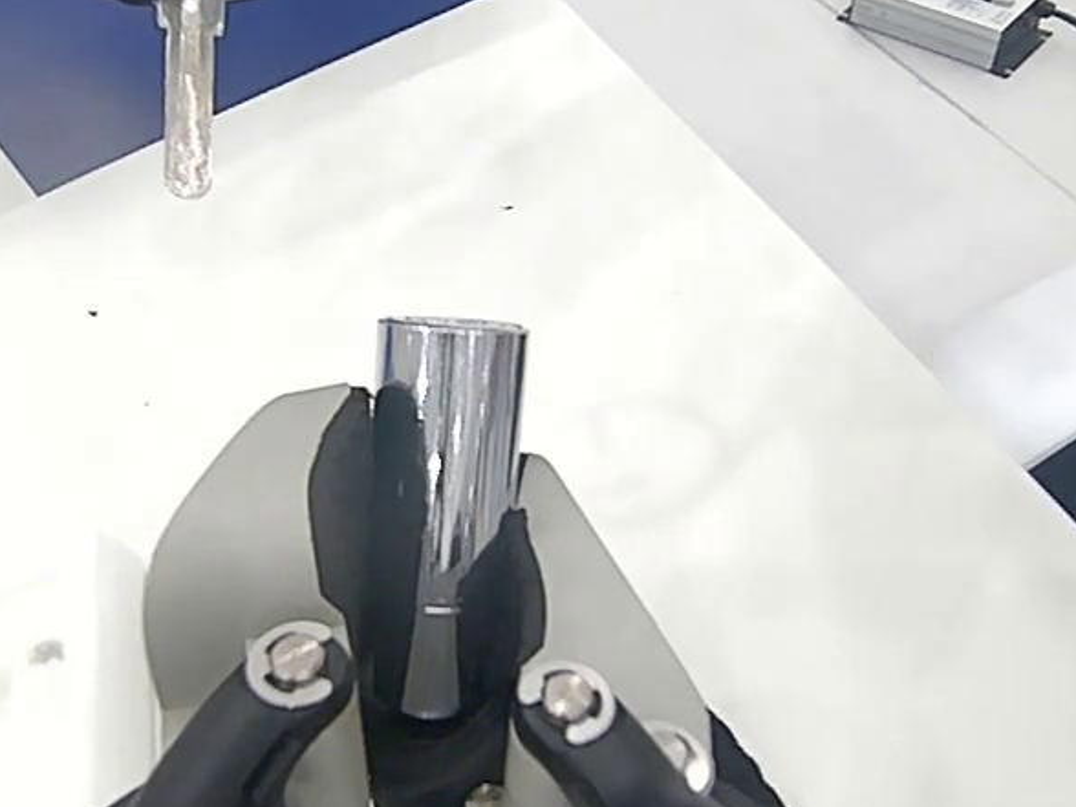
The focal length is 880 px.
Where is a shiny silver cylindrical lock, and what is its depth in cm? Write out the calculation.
Pixel: (449, 374)
Edge pixels: (429, 720), (453, 320)
Span in the image = √((453 - 429)² + (720 - 320)²) = 401 px
Actual span ≈ 4.9 cm
Distance = focal length · actual span / span in the image = 880 · 4.9 / 401 = 10.8 cm
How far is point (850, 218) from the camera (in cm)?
121.3
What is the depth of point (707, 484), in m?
0.373
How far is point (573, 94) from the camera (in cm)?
52.9
